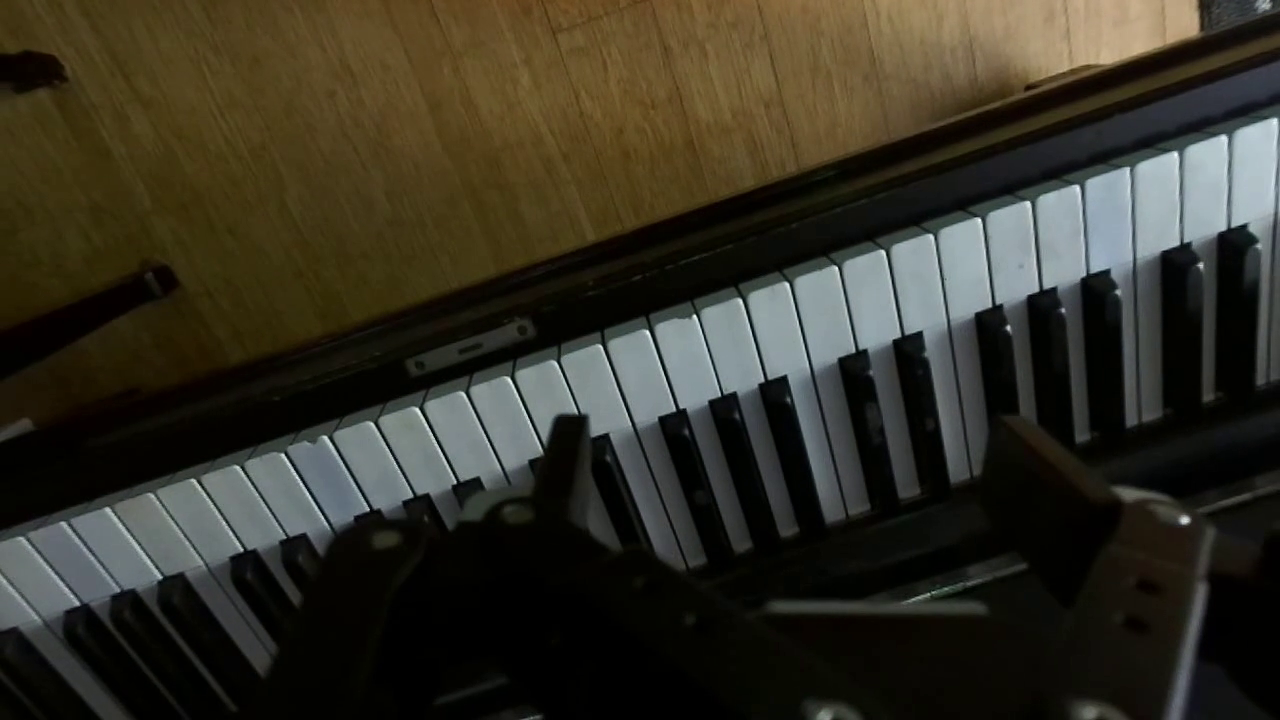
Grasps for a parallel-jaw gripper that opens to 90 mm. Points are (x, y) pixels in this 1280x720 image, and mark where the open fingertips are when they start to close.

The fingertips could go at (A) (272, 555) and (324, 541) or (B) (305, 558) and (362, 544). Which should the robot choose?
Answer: A

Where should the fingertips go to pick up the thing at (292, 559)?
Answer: [[272, 562], [329, 548]]

